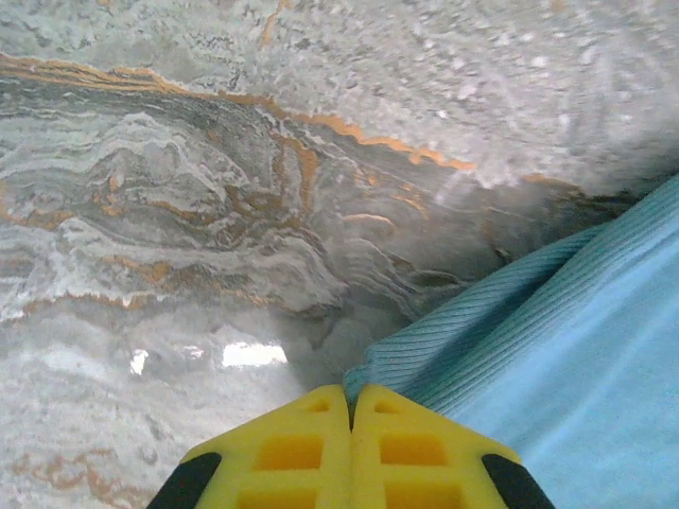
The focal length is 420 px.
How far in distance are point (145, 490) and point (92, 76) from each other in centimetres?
12.4

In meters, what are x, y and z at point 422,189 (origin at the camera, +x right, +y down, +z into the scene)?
(0.023, -0.019, 0.120)

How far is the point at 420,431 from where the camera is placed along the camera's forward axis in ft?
0.23

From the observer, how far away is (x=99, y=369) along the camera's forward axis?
0.12 m

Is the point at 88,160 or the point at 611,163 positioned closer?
the point at 88,160

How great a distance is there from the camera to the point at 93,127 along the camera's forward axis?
0.10 m

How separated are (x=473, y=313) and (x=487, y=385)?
2.0 centimetres

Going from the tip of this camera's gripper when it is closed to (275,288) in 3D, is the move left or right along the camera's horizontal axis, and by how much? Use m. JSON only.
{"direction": "left", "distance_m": 0.021}

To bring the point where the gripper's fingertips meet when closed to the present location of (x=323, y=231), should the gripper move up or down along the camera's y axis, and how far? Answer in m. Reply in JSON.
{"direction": "up", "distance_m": 0.042}

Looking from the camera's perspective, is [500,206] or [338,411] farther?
[500,206]

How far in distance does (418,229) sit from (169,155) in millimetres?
71

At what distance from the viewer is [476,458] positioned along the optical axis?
0.200ft

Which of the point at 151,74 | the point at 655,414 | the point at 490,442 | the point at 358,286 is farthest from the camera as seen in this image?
the point at 655,414

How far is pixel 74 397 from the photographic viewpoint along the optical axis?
0.12m

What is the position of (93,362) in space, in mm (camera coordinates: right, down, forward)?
(-71, 30, 116)

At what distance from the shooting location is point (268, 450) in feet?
0.23

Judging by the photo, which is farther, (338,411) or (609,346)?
(609,346)

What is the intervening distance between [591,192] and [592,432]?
0.318 ft

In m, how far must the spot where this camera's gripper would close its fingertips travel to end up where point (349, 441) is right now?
0.03

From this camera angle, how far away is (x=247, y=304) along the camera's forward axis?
0.12m

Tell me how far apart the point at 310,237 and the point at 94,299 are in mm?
60

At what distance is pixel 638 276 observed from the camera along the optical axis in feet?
0.42

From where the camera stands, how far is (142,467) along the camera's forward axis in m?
0.13

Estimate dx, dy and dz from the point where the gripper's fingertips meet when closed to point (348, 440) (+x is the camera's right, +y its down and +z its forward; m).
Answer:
(-0.001, -0.005, -0.026)

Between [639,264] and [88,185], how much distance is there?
0.15 m

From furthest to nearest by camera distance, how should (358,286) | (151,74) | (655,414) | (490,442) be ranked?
1. (655,414)
2. (358,286)
3. (151,74)
4. (490,442)

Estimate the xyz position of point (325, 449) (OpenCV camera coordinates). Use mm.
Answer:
(-3, 30, 65)
